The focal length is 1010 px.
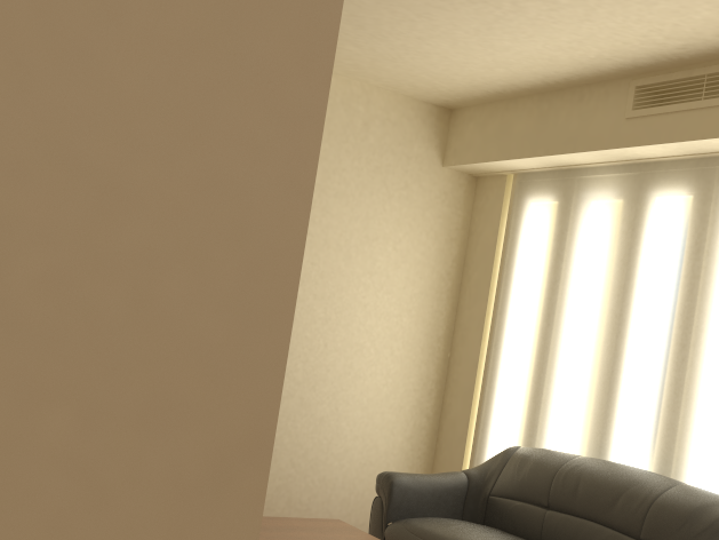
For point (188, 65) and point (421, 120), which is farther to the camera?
point (421, 120)

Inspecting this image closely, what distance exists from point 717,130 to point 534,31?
1.02m

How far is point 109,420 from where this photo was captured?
1.80ft

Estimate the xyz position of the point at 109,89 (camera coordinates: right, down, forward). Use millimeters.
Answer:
(-131, -94, 544)

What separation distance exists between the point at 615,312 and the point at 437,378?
169 centimetres

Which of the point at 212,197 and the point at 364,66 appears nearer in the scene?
the point at 212,197

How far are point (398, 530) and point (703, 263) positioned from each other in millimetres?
2141

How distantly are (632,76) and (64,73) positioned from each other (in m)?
5.32

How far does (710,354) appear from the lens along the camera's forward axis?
5056 mm

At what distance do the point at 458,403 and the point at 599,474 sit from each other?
6.12ft

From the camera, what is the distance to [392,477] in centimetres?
558

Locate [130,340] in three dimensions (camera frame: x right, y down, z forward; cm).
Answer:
(-12, 4, 55)

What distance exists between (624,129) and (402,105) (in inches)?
71.0

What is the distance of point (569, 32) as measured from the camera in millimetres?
4966

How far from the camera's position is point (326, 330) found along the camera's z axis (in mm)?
6594

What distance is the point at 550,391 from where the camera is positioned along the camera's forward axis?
6066 mm

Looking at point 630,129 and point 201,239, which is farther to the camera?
point 630,129

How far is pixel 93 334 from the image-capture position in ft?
1.78

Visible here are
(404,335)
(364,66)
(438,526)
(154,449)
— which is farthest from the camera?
(404,335)

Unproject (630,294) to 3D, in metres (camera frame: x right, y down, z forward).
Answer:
(1.52, 0.14, 5.62)

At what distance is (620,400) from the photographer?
218 inches

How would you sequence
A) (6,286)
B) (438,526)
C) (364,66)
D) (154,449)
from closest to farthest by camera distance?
1. (6,286)
2. (154,449)
3. (438,526)
4. (364,66)

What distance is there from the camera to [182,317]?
566 mm
